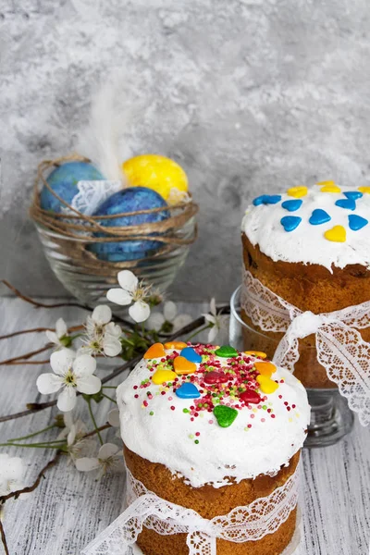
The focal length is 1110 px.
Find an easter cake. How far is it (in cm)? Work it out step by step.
Position in the image: (212, 437)
Opposite edges: (177, 342), (254, 553)
Size in the image = sqrt((254 - 177)^2 + (553 - 342)^2) = 225 px
True size: about 11.6 cm
Distance from the camera = focal length * true size / size in the image = 1110 * 11.6 / 225 = 57.2 cm
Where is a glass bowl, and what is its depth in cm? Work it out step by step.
Position in the image: (105, 272)
Opposite edges: (50, 266), (183, 261)
Size in the image = sqrt((183 - 50)^2 + (266 - 261)^2) = 133 px
True size: about 9.2 cm
Distance from the camera = focal length * true size / size in the image = 1110 * 9.2 / 133 = 76.8 cm
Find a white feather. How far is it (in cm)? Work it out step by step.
Position in the image: (104, 130)
Opposite edges: (104, 176), (108, 79)
Size in the image = sqrt((108 - 104)^2 + (176 - 79)^2) = 97 px
True size: about 6.7 cm
Distance from the camera = focal length * true size / size in the image = 1110 * 6.7 / 97 = 76.7 cm
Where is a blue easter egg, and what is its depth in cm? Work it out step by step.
Position in the image: (129, 205)
Opposite edges: (109, 261), (147, 188)
Size in the image = sqrt((147 - 109)^2 + (261 - 188)^2) = 82 px
True size: about 5.4 cm
Distance from the camera = focal length * true size / size in the image = 1110 * 5.4 / 82 = 73.1 cm
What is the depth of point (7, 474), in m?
0.61
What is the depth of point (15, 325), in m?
0.81
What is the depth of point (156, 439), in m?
0.56
